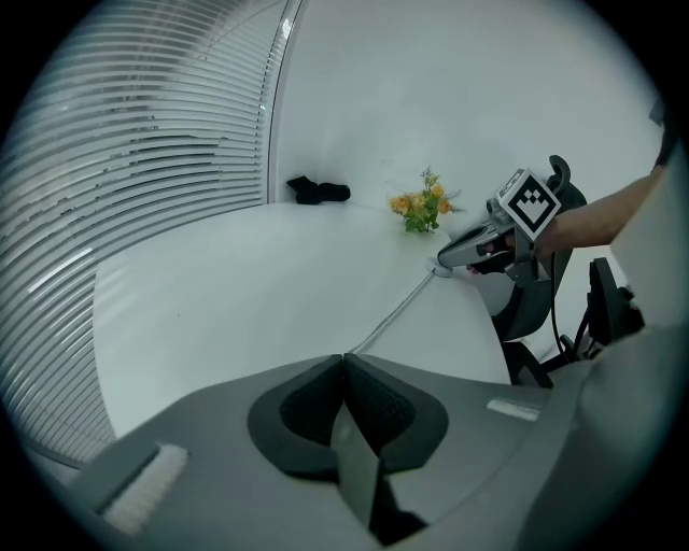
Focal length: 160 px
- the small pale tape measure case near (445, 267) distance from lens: 10.1 inches
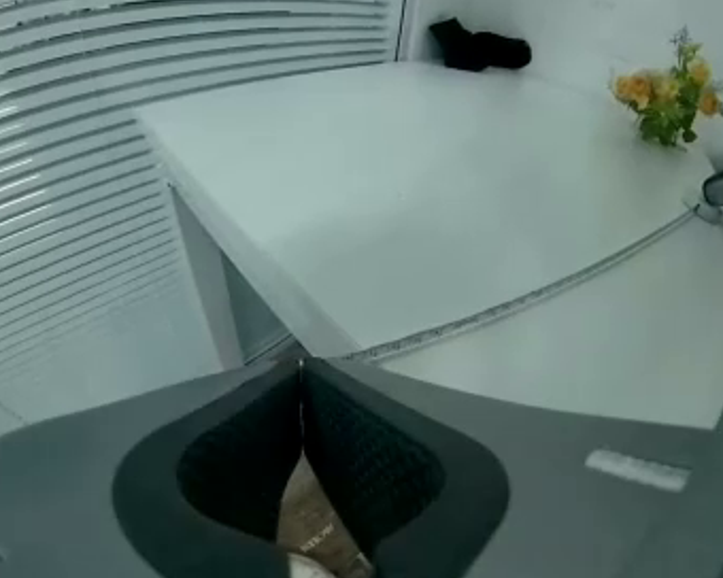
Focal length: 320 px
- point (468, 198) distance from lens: 8.6 inches
